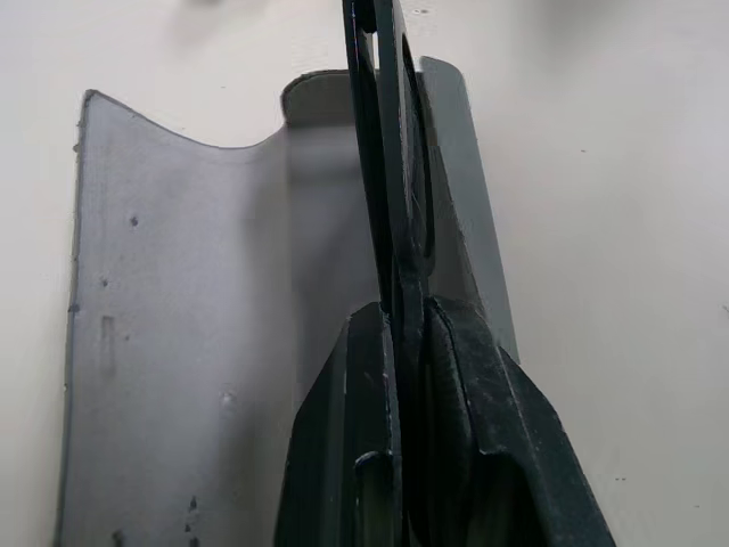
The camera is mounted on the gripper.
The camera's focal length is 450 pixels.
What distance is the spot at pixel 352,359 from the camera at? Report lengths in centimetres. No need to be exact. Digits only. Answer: 7
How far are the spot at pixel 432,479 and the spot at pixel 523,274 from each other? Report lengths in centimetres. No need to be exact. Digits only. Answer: 9
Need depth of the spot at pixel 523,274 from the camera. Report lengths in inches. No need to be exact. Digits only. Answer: 5
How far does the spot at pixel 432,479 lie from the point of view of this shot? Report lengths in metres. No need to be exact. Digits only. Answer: 0.07
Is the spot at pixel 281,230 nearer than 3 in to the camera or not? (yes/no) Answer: no
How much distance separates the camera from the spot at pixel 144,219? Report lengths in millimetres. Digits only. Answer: 141
